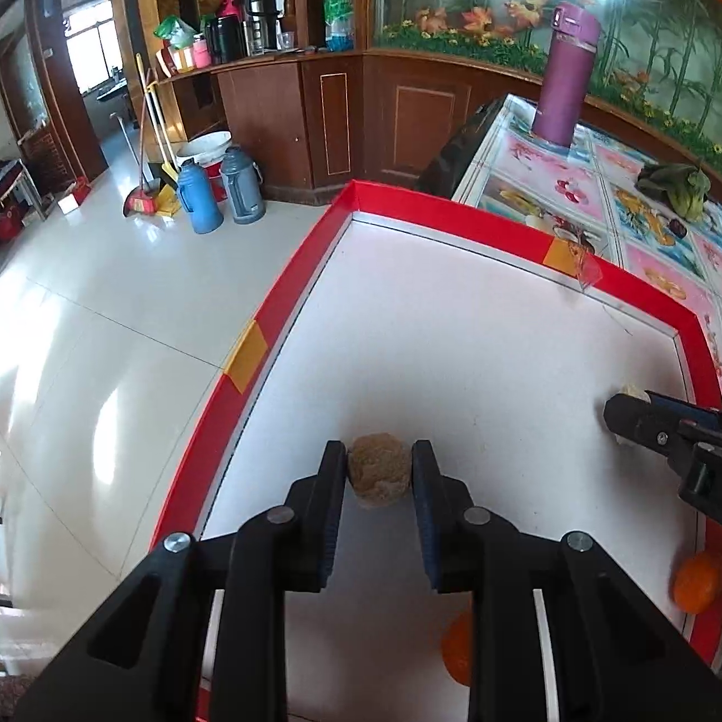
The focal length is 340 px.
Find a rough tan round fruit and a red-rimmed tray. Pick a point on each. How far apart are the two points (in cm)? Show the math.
Rough tan round fruit: pixel (380, 471), depth ≈ 11.2 cm
Red-rimmed tray: pixel (291, 311), depth ≈ 15.3 cm
Difference across the image ≈ 7.3 cm
Depth difference = 15.3 - 11.2 = 4.1 cm
Straight-line distance = sqrt(difference across the image^2 + depth difference^2) = sqrt(7.3^2 + 4.1^2) = 8.4 cm
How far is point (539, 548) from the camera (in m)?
0.066
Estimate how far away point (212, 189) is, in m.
1.279
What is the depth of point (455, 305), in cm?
17.3
